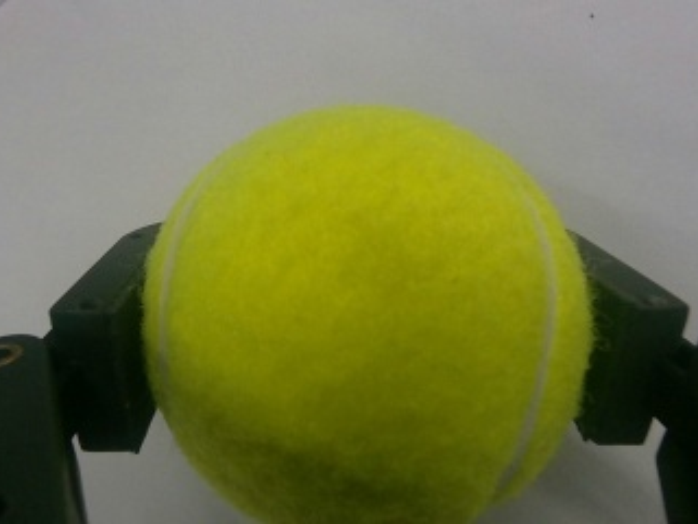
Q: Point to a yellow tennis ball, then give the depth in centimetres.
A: [363, 317], 6.5cm
